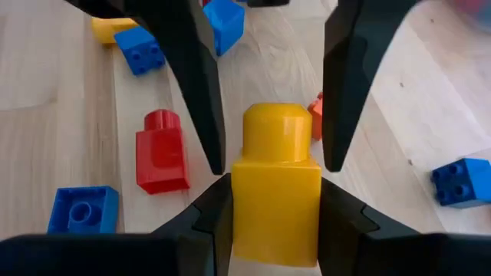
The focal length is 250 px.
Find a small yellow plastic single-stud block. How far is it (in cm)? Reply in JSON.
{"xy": [277, 173], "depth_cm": 8.4}
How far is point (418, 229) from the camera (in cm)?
19.1
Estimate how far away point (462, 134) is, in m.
0.232
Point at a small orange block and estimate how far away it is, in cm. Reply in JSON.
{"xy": [316, 106], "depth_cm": 19.5}
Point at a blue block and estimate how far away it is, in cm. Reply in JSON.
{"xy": [84, 213], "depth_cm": 15.8}
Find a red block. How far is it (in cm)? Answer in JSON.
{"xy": [161, 154], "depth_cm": 16.3}
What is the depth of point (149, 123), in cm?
17.7
